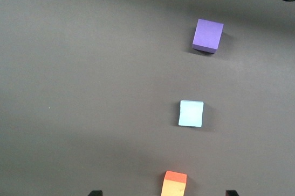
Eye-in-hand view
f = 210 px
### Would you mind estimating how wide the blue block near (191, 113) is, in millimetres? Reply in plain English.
The physical width of the blue block near (191, 113) comes out to 58 mm.

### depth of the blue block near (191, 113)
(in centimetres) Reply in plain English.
The estimated depth of the blue block near (191, 113) from the camera is 53.6 cm.

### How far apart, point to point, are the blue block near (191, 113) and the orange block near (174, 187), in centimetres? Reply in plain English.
Going straight from the blue block near (191, 113) to the orange block near (174, 187) covers 20.5 cm.

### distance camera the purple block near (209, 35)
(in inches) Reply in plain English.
Seen from the camera, the purple block near (209, 35) lies at a depth of 19.6 in.

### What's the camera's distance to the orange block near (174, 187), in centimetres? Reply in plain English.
The orange block near (174, 187) appears at a camera distance of 56.4 cm.

